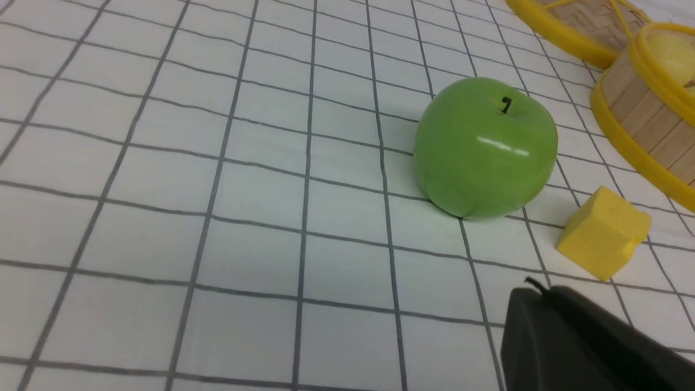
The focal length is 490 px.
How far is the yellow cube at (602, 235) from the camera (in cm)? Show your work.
Real size ≈ 4.7 cm
Edges: (581, 267), (626, 201)
Apparent size = √((626 - 581)² + (267 - 201)²) = 80 px
Distance from the camera = focal length · real size / apparent size = 490 · 4.7 / 80 = 28.8 cm
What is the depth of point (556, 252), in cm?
29.9
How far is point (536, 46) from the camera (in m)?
0.503
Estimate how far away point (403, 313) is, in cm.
23.6
